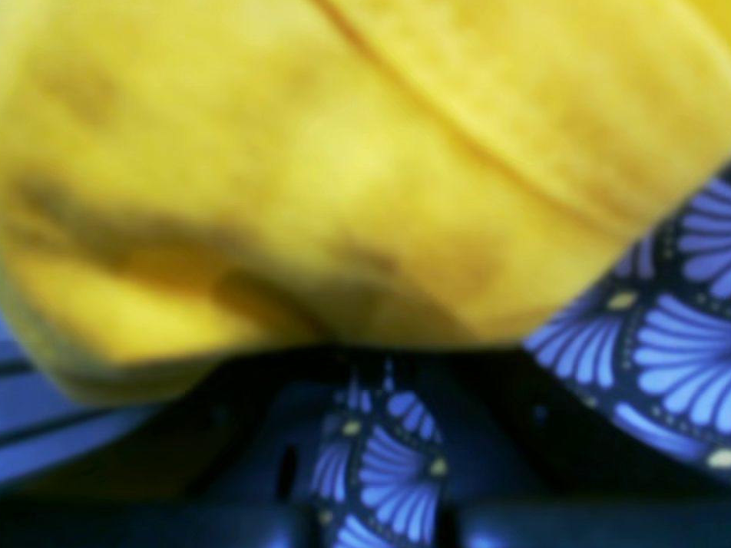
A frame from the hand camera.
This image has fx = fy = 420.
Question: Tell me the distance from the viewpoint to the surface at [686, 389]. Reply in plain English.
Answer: Depth: 8.7 centimeters.

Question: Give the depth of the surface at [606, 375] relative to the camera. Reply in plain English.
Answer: Depth: 9.4 centimeters.

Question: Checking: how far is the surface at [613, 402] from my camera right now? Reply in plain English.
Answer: 9.3 centimeters or so.

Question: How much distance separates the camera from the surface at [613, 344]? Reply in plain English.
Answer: 9.3 centimeters from the camera.

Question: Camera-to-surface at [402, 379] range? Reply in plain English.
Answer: Approximately 9.9 centimeters.

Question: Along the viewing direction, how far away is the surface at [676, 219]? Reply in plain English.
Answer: 8.5 centimeters.

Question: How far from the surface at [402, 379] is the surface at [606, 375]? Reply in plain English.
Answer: Roughly 4.7 centimeters.

